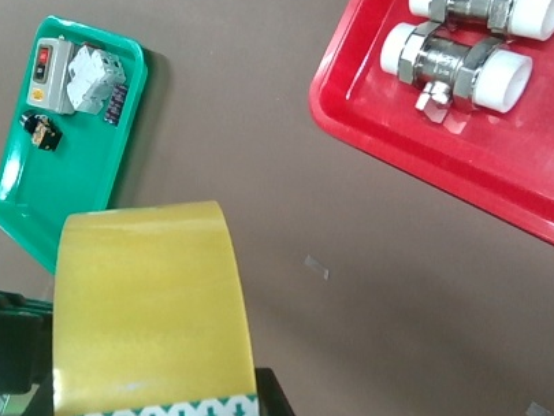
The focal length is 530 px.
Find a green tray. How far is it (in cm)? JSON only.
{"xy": [41, 185], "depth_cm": 80.6}
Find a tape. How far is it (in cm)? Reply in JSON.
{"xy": [151, 335], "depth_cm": 13.6}
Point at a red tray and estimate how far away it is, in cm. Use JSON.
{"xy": [536, 164], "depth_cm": 38.5}
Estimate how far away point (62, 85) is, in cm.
72.6
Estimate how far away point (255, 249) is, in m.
0.55
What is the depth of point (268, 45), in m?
0.55
